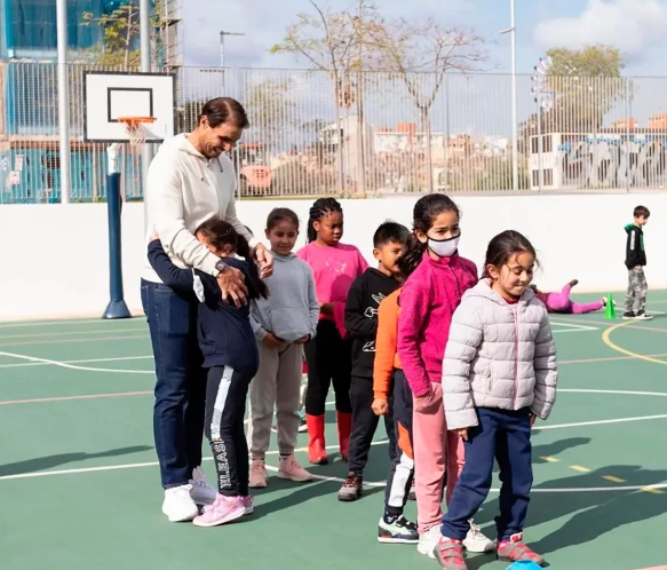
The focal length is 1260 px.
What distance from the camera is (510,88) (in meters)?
24.3

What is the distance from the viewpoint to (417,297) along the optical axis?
559 centimetres

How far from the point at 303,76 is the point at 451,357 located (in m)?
18.2

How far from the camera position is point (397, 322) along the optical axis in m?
6.02

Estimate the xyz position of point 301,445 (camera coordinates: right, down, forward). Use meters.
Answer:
(-0.21, 1.07, 8.44)

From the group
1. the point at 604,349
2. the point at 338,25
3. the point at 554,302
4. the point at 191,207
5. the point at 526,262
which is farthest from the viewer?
the point at 338,25

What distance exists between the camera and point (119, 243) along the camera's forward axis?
19022mm

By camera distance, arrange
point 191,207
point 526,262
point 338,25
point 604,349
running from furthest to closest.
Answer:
point 338,25 → point 604,349 → point 191,207 → point 526,262

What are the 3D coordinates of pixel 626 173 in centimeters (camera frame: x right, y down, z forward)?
(584, -222, 2522)

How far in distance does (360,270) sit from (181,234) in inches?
81.2

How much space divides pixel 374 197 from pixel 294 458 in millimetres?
16108

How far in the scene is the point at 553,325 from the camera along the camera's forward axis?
55.7 ft

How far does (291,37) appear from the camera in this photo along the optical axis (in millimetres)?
29290

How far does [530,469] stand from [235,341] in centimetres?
162

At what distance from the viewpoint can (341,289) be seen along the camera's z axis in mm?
7801

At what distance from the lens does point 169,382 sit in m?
6.28

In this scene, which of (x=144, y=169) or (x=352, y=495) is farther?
(x=144, y=169)

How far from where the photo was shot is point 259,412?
23.8 ft

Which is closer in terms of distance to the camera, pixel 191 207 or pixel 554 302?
pixel 191 207

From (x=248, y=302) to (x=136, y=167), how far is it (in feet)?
52.5

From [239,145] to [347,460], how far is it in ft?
48.4

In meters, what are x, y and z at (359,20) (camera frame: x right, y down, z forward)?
(0.60, -6.08, 29.06)
